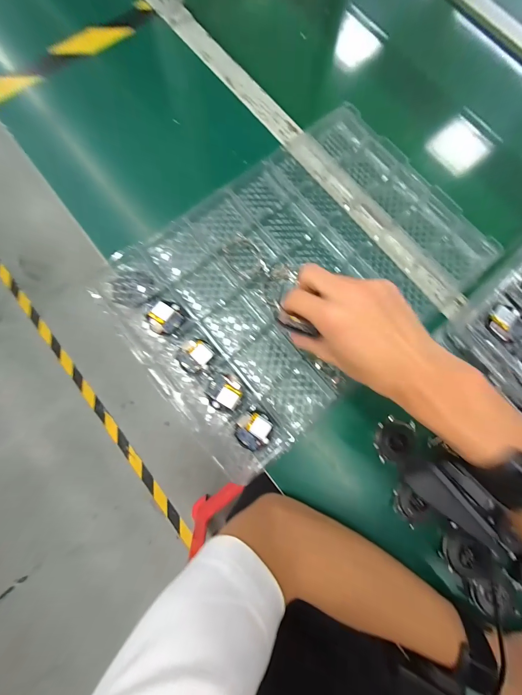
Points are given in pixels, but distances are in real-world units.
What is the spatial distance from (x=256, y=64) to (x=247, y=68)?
26 mm

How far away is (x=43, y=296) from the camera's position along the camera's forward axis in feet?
4.01

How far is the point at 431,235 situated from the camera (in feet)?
1.17

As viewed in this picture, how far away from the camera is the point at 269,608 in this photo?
0.628 feet

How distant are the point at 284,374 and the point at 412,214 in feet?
0.94

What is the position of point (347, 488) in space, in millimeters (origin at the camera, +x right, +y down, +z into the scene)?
(103, 168, 313)

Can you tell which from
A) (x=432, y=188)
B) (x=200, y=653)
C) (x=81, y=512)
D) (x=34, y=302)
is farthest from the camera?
(x=34, y=302)

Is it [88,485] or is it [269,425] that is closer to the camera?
[269,425]

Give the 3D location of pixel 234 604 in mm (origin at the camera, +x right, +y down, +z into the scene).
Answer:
(-18, 173, 177)

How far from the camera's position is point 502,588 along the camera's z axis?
0.911ft

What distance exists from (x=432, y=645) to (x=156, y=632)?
0.805 feet

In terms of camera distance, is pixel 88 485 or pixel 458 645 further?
pixel 88 485

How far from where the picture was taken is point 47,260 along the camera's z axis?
4.173 feet

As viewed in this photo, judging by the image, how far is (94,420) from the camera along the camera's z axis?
1.01 m

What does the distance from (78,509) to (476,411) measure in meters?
1.32

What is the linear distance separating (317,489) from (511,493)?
0.19 meters

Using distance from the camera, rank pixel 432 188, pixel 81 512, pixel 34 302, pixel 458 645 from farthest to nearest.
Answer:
pixel 34 302 → pixel 81 512 → pixel 432 188 → pixel 458 645

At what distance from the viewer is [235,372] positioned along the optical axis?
308mm

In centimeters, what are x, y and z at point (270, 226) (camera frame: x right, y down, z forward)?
(1.3, -16.3, 35.5)

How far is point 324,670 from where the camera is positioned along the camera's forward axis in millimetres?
368

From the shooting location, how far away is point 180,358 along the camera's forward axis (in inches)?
12.22

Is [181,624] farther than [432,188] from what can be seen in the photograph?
No

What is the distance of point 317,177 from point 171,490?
1064mm
